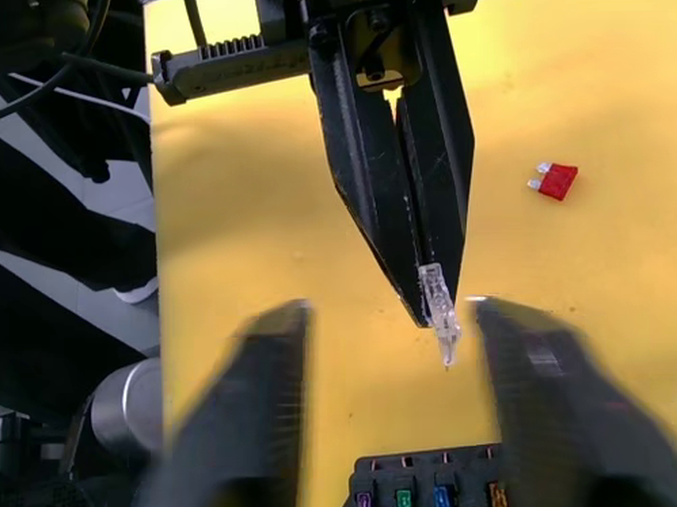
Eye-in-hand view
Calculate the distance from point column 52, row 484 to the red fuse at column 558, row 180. 36.2 centimetres
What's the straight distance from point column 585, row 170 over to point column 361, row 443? 16.1 centimetres
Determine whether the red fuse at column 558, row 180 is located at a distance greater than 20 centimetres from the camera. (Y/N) Y
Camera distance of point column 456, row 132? 11.6 centimetres
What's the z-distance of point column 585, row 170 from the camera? 24.7 centimetres
